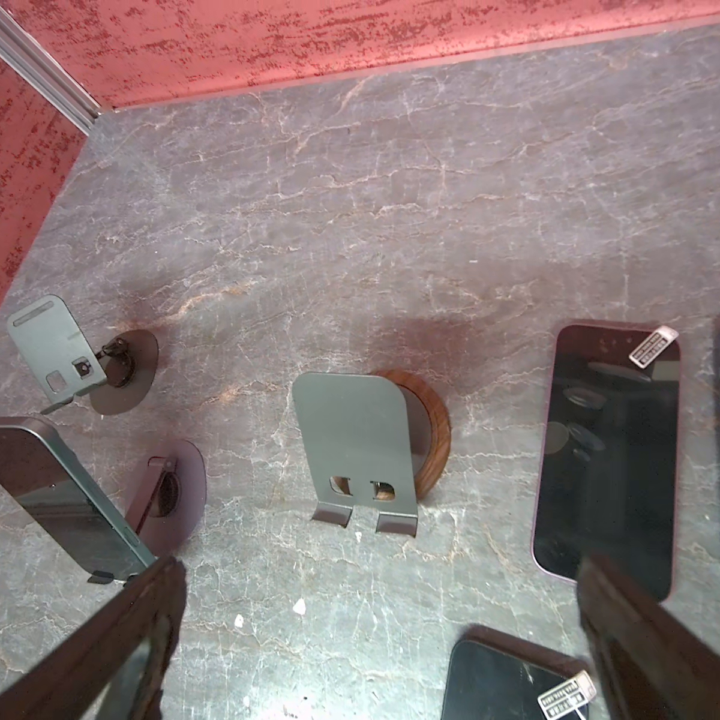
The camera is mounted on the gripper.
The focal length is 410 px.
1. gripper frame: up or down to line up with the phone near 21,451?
down
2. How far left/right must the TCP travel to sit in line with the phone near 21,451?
19cm left
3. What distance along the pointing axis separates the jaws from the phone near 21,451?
about 12cm
